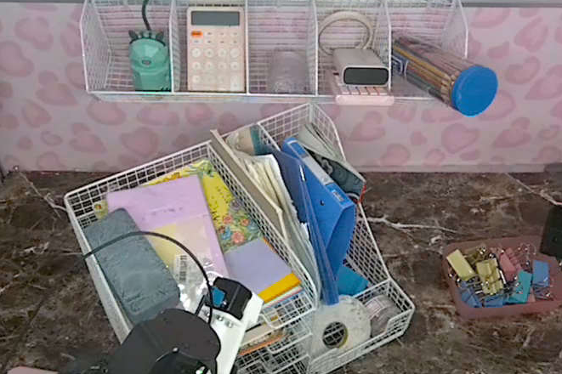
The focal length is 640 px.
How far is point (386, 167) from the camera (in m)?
1.265
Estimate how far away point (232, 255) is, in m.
0.849
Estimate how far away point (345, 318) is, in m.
0.942
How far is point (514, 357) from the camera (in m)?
0.980
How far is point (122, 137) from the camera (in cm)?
120.4
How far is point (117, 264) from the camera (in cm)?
78.6
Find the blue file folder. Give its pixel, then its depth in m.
(326, 212), 0.895 m
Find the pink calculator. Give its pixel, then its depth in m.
(215, 36), 0.963 m
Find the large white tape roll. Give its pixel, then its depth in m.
(355, 320), 0.949 m
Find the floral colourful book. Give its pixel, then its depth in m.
(231, 223), 0.881 m
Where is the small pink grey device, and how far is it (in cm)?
(360, 76), 90.8 cm
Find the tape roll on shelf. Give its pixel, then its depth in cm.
(336, 15), 97.2 cm
